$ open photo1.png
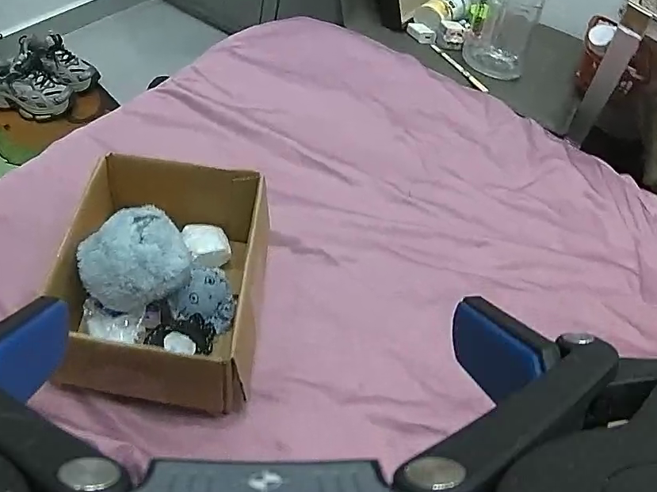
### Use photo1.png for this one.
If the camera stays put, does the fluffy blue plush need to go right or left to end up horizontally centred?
Right

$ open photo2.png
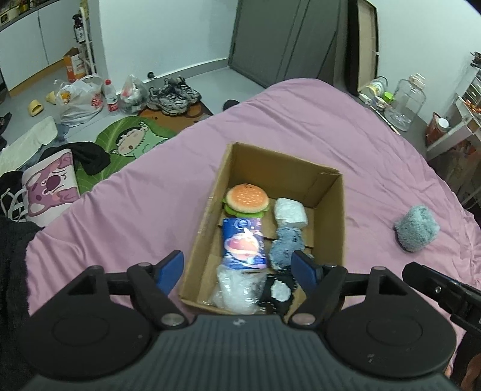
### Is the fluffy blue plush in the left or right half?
Right

